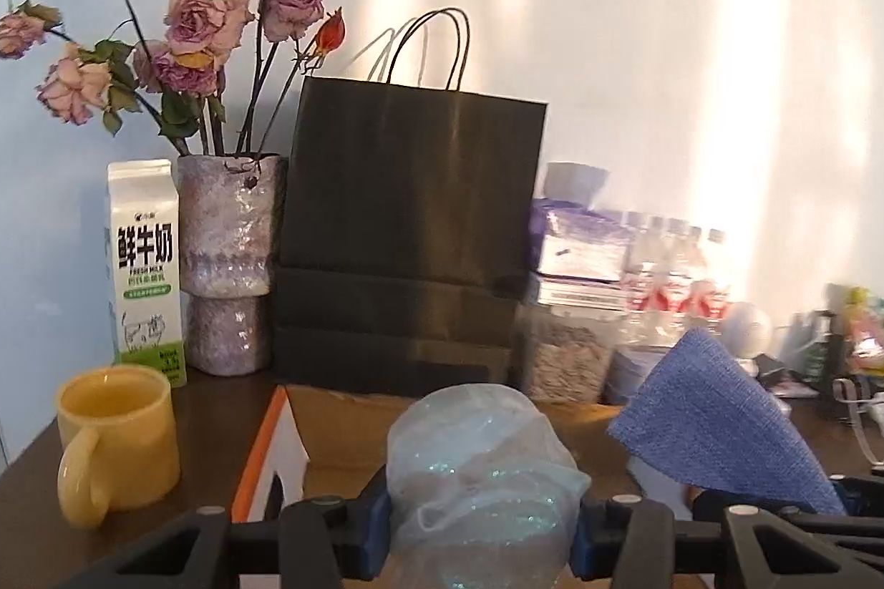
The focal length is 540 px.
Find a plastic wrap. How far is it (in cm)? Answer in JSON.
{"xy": [484, 483], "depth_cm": 11.3}
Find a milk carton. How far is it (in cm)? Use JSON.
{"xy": [142, 250], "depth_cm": 43.6}
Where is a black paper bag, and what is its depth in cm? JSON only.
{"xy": [404, 183], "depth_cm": 51.9}
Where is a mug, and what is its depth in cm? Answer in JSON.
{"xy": [114, 461], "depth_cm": 29.6}
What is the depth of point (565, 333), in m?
0.585
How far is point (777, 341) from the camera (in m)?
0.777
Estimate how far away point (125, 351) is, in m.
0.451
